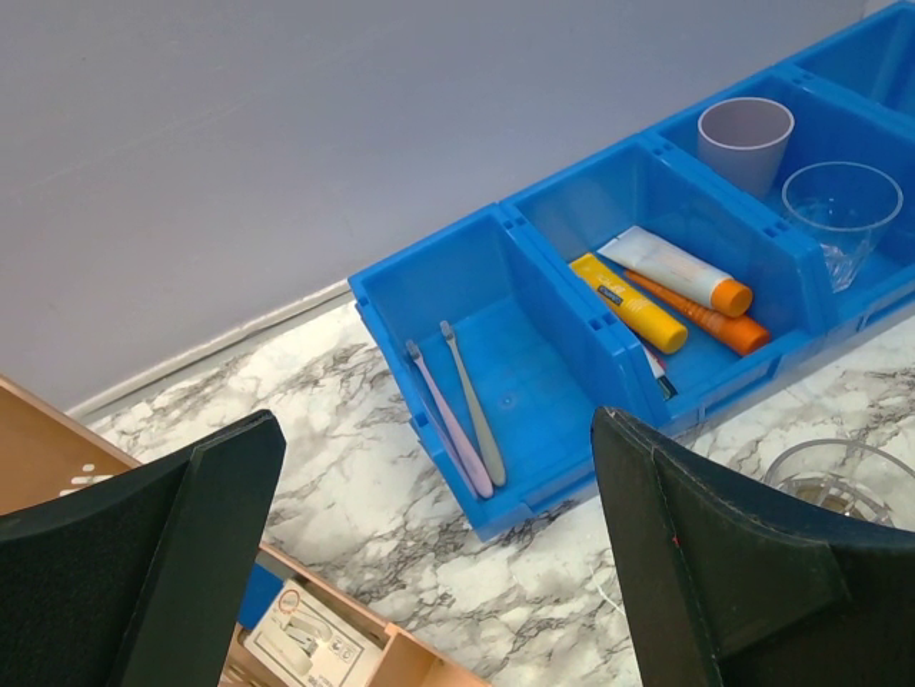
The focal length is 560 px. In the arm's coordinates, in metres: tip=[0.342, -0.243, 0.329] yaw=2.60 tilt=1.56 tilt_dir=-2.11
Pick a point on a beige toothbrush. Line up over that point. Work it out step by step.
Beige toothbrush: pixel (491, 454)
Where the gripper would land: (553, 654)
Error right in the picture ~ -0.034 m
Error up in the picture ~ 0.152 m
Picture right, in the arm's axes = (cos(yaw), sin(yaw)) = (cos(2.60), sin(2.60)) = (-0.857, 0.516)
Picture up, in the arm's axes = (-sin(yaw), cos(yaw)) = (-0.516, -0.857)
Move = error right * picture right + error up * picture up = -0.034 * (-0.857, 0.516) + 0.152 * (-0.516, -0.857) = (-0.049, -0.148) m
New position = tip + move = (0.342, -0.243) + (-0.049, -0.148) = (0.293, -0.391) m
Distance to move = sqrt((-0.049)**2 + (-0.148)**2) = 0.156 m
Already lined up (within 0.02 m)? 0.156 >= 0.02, so no
